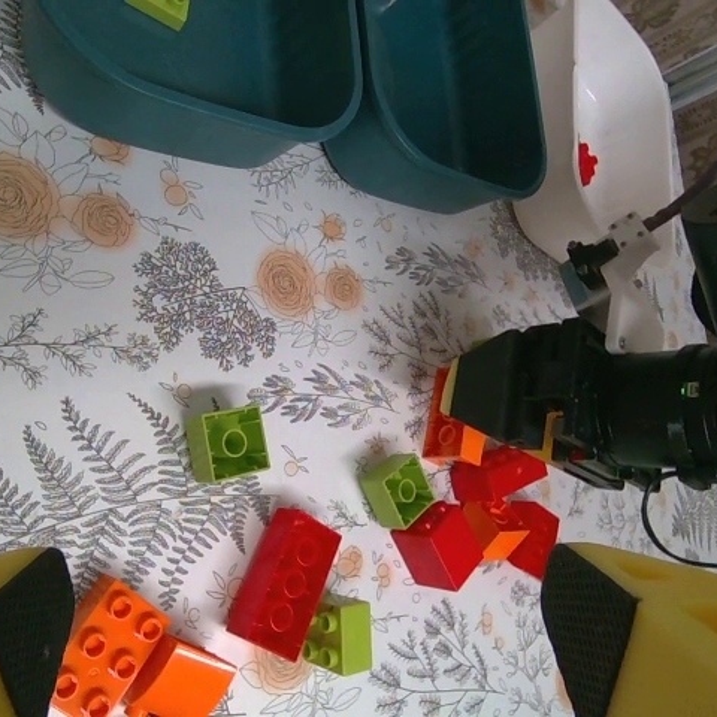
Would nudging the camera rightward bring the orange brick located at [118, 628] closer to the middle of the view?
no
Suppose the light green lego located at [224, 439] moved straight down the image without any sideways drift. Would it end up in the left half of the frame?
yes
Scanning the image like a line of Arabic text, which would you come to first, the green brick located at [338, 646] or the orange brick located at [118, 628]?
the green brick
